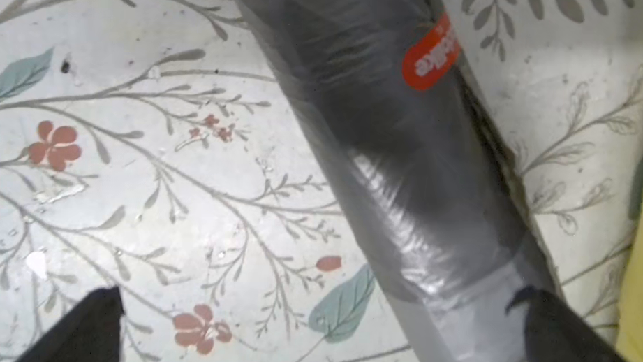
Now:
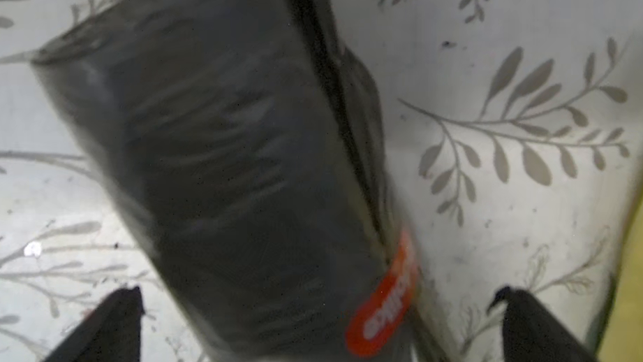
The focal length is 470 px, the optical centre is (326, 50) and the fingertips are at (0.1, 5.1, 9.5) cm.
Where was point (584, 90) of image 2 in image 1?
out of view
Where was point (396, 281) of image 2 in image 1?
[441, 39]
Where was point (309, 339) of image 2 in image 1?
[372, 67]
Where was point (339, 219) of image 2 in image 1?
out of view
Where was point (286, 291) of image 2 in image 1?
[352, 24]
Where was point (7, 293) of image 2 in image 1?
[134, 111]
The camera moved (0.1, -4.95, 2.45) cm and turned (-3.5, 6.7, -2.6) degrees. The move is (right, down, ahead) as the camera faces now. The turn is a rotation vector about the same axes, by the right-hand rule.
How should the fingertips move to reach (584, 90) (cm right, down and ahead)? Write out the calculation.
Match in image 1: out of view, so can't triangulate
Depth by eye ≈ 12.5 cm
Right of the camera = (x - centre x) · depth / focal length = (584 - 326) · 12.5 / 470 = 6.9 cm
Down from the camera = (y - centre y) · depth / focal length = (90 - 50) · 12.5 / 470 = 1.1 cm
From the fingertips = (right, down, depth) - fingertips = (6.9, 1.1, 12.5) - (0.1, 5.1, 9.5) = (6.8, -4.0, 3.0) cm
Between the fingers? no
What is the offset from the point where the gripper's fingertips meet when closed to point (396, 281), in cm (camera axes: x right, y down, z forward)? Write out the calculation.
Match in image 1: (441, 39)
Lens distortion: small
Without the rotation = (441, 39) rotated by (3.5, -6.7, 2.6) degrees = (385, 15)
Shift in y = 15 - 281 = -266 px
Pixels from centre = 15 - 50 = -35 px
Depth = (focal length · move down - pixels from centre · move ahead) / shift = (470 · (-4.95) - (-35) · 2.45) / (-266) = (-2326.5 - (-85.75)) / (-266) = -2240.75 / (-266) = 8.4 cm
Right of the camera ≈ 1.2 cm
Down from the camera ≈ 3.9 cm
From the fingertips = (right, down, depth) - fingertips = (1.2, 3.9, 8.4) - (0.1, 5.1, 9.5) = (1.1, -1.2, -1.1) cm
Between the fingers? maybe
